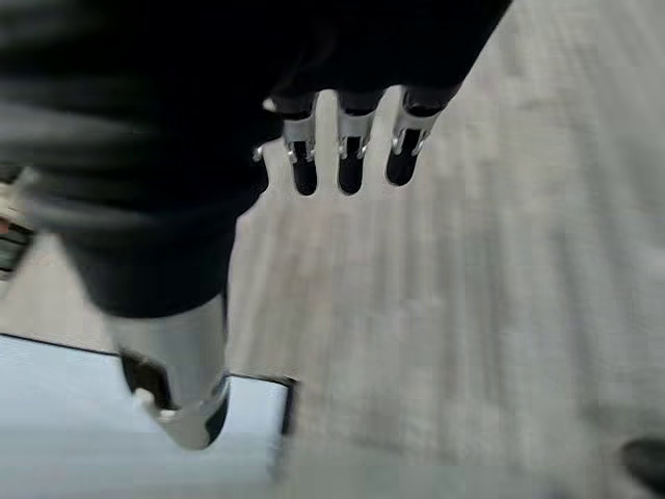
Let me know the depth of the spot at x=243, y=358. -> 1022 millimetres
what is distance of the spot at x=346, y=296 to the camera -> 862 millimetres
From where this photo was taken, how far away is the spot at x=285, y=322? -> 967 millimetres
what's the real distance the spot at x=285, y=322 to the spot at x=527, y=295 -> 612 millimetres
